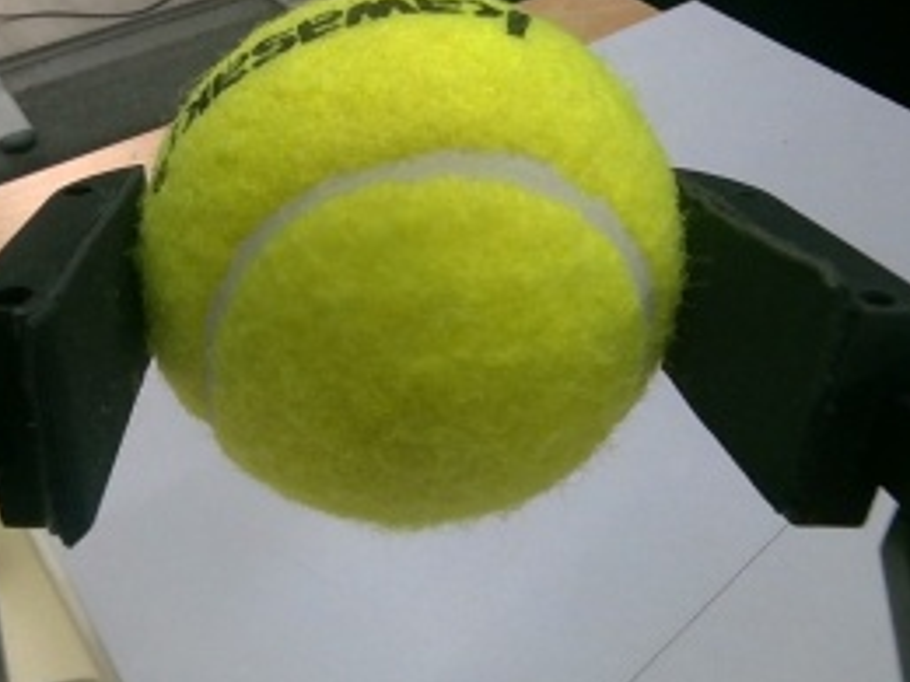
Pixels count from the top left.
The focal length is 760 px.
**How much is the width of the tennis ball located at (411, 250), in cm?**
Approximately 5.5 cm.

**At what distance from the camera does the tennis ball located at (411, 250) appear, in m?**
Around 0.062 m.

